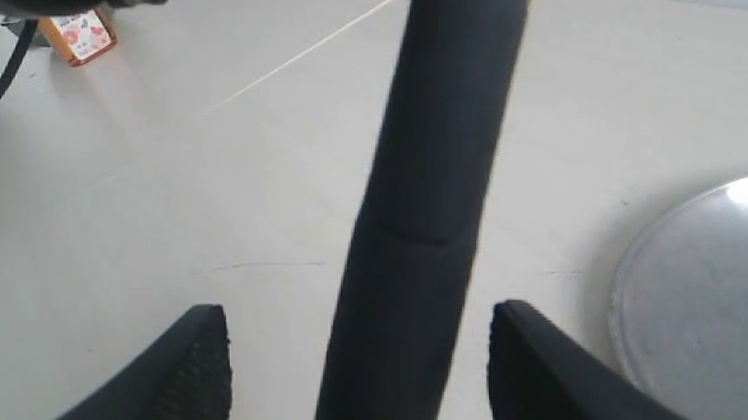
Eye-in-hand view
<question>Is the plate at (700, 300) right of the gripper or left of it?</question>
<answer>Right for the plate at (700, 300).</answer>
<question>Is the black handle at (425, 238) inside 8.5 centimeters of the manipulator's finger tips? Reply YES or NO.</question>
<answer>YES</answer>
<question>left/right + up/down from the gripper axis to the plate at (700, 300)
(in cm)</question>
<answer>It's 16.9 centimeters to the right and 9.2 centimeters down.</answer>
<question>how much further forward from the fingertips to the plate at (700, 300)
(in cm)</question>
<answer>16.5 centimeters.</answer>
